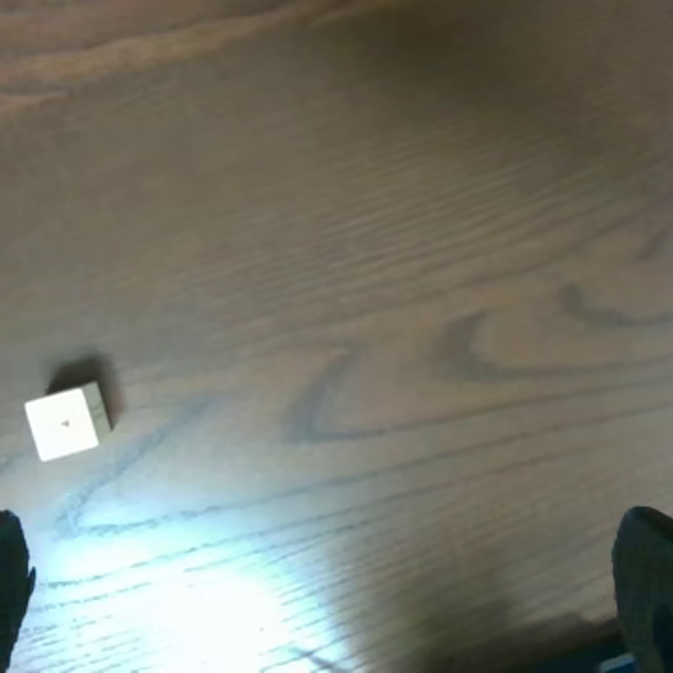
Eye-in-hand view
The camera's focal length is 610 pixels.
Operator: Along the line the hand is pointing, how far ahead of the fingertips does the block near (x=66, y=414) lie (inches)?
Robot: 7.3
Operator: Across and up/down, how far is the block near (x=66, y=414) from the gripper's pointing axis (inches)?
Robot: left 4.9; down 3.6
